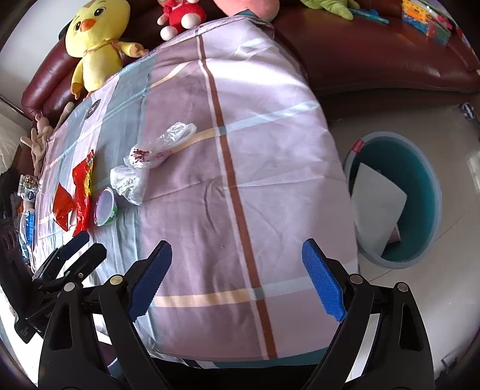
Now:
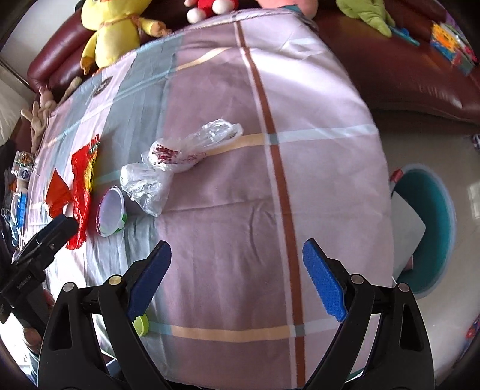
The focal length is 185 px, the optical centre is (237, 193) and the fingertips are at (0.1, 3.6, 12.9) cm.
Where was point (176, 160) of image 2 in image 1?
[148, 158]
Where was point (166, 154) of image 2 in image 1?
[140, 155]
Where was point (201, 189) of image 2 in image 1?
[169, 178]
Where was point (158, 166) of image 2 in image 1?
[136, 165]
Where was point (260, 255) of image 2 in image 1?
[214, 224]
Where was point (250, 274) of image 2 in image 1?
[208, 241]
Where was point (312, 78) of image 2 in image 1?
[256, 73]
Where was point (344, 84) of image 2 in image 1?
[285, 72]
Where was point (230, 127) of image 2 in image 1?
[185, 126]
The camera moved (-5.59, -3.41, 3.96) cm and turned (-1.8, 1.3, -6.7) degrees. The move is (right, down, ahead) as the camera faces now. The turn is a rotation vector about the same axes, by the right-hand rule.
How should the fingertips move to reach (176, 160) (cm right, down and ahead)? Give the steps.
In image 1: (148, 158)
Lens distortion: too large to triangulate
Estimated depth ≈ 18.6 cm
Right of the camera ≈ -6.4 cm
Down from the camera ≈ -3.5 cm
From the fingertips = (right, down, depth) - fingertips = (-6.4, -3.5, 18.6) - (0.1, 3.6, 12.9) = (-6.5, -7.1, 5.7) cm
Between the fingers? no
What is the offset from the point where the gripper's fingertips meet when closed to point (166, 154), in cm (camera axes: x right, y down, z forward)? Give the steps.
In image 1: (140, 155)
Lens distortion: too large to triangulate
Estimated depth ≈ 18.1 cm
Right of the camera ≈ -7.4 cm
Down from the camera ≈ -4.0 cm
From the fingertips = (right, down, depth) - fingertips = (-7.4, -4.0, 18.1) - (0.1, 3.6, 12.9) = (-7.5, -7.6, 5.2) cm
Between the fingers? no
